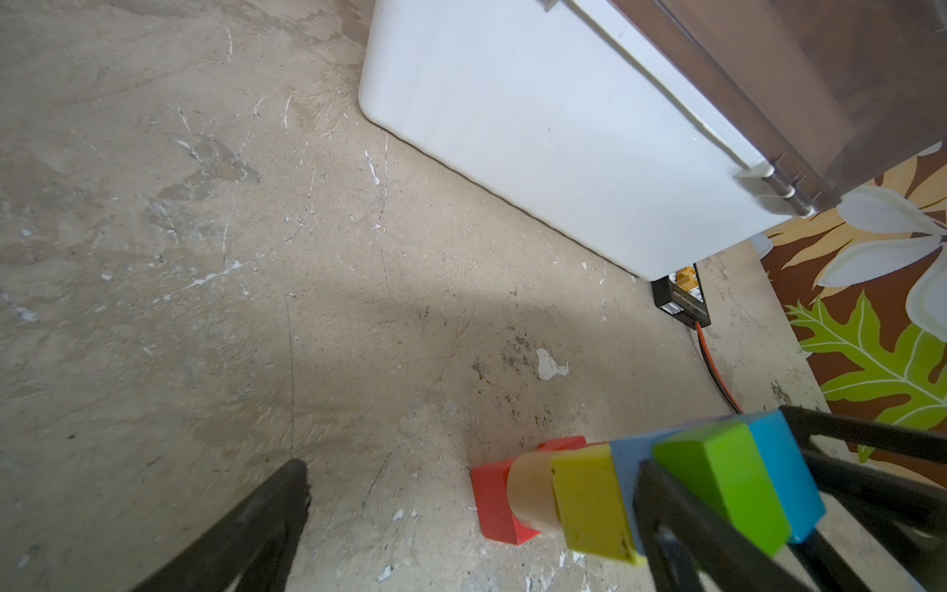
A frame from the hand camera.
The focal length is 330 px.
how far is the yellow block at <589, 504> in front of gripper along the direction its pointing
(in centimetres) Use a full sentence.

For the fingertips to be even with the yellow block at <589, 504>, the arm must advance 0.9 cm.

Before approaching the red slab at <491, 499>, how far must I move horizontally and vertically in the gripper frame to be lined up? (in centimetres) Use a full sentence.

To line the gripper up with the red slab at <491, 499> in its own frame, it should move 1.1 cm right and 6.7 cm down.

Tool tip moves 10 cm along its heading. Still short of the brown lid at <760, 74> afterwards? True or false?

True

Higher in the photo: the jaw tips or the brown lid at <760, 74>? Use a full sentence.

In the photo, the brown lid at <760, 74> appears higher than the jaw tips.

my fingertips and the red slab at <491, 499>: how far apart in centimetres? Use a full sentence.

The red slab at <491, 499> lies roughly 7.9 cm from the fingertips.

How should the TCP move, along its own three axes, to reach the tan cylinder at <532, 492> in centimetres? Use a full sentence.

I can touch the tan cylinder at <532, 492> with my fingertips by moving 2.6 cm right, 4.2 cm down and 2.6 cm forward.

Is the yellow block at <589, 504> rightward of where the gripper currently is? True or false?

True

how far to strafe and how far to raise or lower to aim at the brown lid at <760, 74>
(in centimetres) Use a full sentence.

The gripper is lined up with the brown lid at <760, 74> once it moves 15.8 cm right and 10.6 cm up.

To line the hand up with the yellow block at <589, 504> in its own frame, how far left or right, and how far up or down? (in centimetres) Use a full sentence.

The in-plane displacement from the gripper axis to the yellow block at <589, 504> amounts to 4.1 cm right and 2.3 cm down.

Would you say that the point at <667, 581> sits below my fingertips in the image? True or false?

True.

